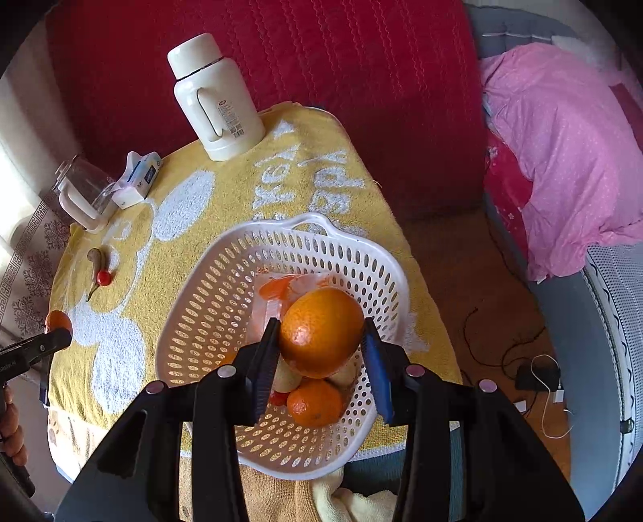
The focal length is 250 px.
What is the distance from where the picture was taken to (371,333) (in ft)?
0.349

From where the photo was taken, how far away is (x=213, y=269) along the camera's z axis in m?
0.201

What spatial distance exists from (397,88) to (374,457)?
0.981 meters

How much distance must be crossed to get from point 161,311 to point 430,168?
40.60 inches

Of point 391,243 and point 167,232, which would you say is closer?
point 391,243

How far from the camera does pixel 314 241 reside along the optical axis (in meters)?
0.189

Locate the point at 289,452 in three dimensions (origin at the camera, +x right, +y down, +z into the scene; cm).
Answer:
(-1.8, 12.2, 12.5)

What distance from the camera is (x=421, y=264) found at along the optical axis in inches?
38.57

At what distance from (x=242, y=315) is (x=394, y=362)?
0.172 metres

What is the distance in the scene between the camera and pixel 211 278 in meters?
0.201

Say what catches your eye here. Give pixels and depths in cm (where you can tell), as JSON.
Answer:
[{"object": "white perforated basket", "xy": [209, 305], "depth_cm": 20.0}, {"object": "pink quilt", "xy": [563, 152]}]

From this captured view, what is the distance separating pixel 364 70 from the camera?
65.3cm

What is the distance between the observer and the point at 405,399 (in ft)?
0.225

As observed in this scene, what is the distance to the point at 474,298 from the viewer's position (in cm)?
84.9

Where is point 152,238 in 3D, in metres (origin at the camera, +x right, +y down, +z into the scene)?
(-0.277, -0.042, 0.346)

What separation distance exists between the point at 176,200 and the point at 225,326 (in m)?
0.294

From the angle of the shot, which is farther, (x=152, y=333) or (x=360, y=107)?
(x=360, y=107)
